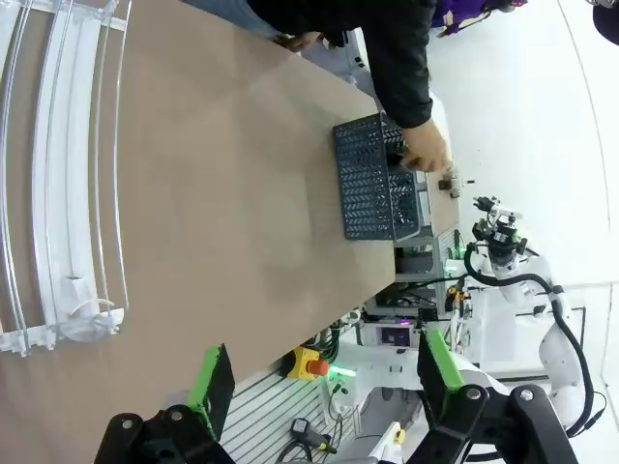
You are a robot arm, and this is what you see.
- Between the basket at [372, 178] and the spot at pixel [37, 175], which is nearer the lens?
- The spot at pixel [37, 175].
